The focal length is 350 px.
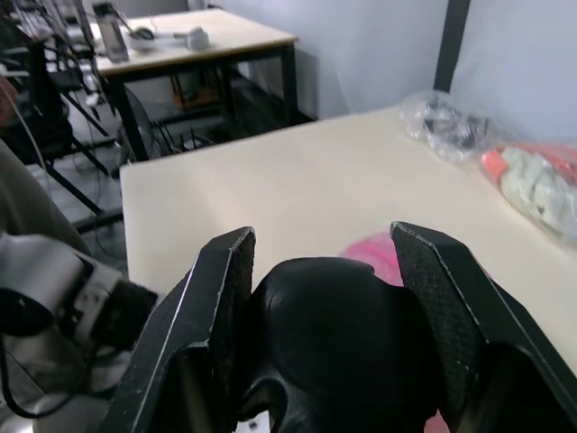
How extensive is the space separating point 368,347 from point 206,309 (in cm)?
3.0

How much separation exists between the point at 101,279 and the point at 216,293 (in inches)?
11.73

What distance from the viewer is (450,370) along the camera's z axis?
0.064 metres

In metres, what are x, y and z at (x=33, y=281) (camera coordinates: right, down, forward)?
(-0.205, 0.054, 0.290)

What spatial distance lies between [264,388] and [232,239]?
3.3 centimetres

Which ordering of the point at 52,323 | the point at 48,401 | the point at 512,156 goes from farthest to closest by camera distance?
1. the point at 512,156
2. the point at 48,401
3. the point at 52,323

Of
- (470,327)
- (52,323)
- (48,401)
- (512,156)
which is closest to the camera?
(470,327)

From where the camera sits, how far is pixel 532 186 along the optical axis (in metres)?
0.559

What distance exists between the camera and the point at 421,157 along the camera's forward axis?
0.743 metres

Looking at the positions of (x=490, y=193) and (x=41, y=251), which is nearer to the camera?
(x=41, y=251)

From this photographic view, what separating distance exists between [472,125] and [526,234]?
273 millimetres

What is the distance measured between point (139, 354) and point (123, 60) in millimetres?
1612

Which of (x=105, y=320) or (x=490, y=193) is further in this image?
(x=490, y=193)

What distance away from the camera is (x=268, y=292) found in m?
0.077

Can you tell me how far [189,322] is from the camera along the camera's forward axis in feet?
0.192

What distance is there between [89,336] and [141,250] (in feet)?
0.876

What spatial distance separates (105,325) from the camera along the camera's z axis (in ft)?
1.015

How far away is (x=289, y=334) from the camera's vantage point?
6.6 cm

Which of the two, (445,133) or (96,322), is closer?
(96,322)

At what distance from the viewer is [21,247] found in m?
0.302

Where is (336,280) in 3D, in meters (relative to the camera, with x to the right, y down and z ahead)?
(0.012, 0.014, 0.077)

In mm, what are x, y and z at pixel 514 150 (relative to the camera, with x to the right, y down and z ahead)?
(429, -121, 637)

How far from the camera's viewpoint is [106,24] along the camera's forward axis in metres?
1.351
